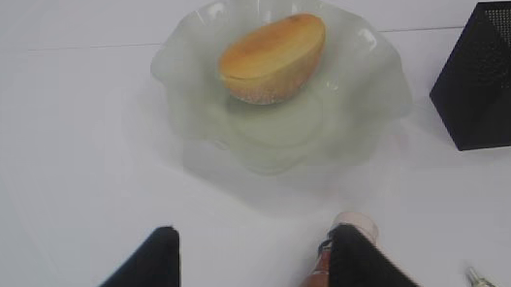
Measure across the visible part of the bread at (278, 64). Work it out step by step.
Physical span ≈ 6.5 cm
Edge pixels: (261, 27), (292, 94)
Span in pixels = √((292 − 261)² + (94 − 27)²) = 74 px
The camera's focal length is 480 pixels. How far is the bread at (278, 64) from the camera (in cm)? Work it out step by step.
Distance = focal length × physical span ÷ span in pixels = 480 × 6.5 ÷ 74 = 42.2 cm
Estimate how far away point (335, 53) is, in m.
0.46
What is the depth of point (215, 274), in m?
0.34
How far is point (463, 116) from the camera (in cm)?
41.8
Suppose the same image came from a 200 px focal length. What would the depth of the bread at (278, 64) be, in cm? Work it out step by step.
Distance = focal length × physical span ÷ span in pixels = 200 × 6.5 ÷ 74 = 17.6 cm
